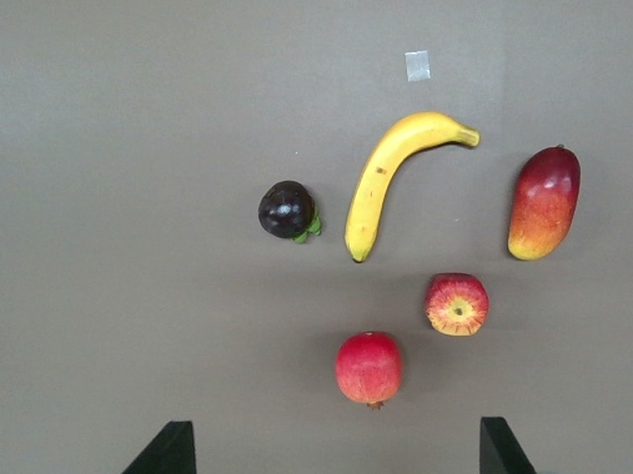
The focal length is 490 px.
Aiming the end effector at the small pale tag at pixel (418, 65) requires, in the camera image, a move up.
The forward offset of the apple at pixel (456, 304) from the gripper's fingertips along the approach axis is 0.34 metres.
To face the banana at pixel (388, 172) head-on, the arm should shift in its camera frame up.
The gripper's remaining advance to be level with the banana at pixel (388, 172) is 0.35 metres.
Along the tool axis, the small pale tag at pixel (418, 65) sits beyond the tool tip by 0.37 metres.
In the left-right direction, the apple at pixel (456, 304) is displaced from the claw by 0.10 metres to the right.
